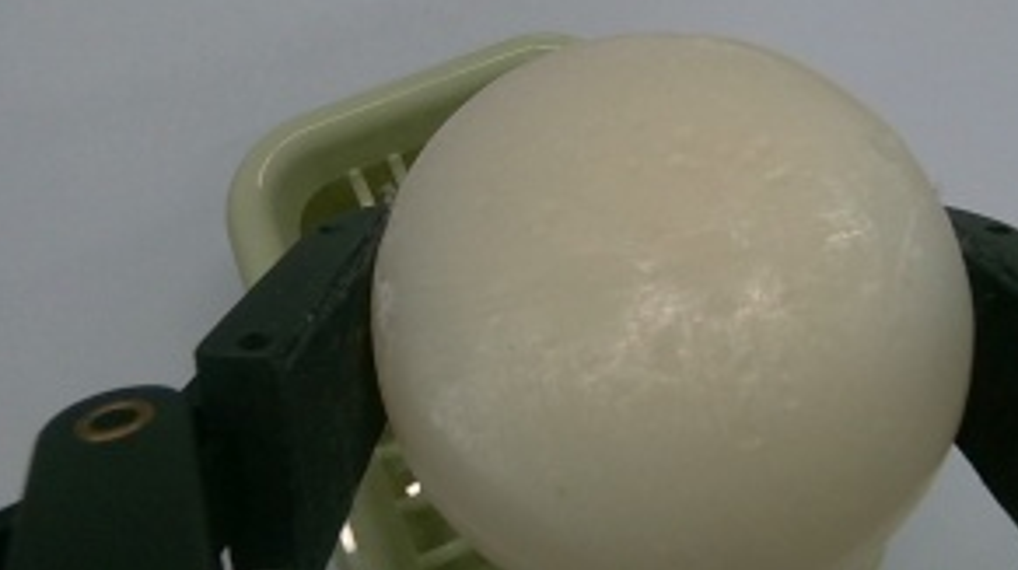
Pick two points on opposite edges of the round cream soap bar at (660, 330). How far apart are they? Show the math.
Real span ≈ 5.8 cm
Edges: (376, 330), (970, 330)
Apparent span = 970 - 376 = 594 px
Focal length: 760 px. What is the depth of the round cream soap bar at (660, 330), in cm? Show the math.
Distance from the camera = focal length · real span / apparent span = 760 · 5.8 / 594 = 7.4 cm
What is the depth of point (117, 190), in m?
0.18
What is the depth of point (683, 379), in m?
0.07
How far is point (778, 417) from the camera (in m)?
0.07
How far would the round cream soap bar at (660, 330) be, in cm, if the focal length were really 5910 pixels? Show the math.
Distance from the camera = focal length · real span / apparent span = 5910 · 5.8 / 594 = 57.7 cm
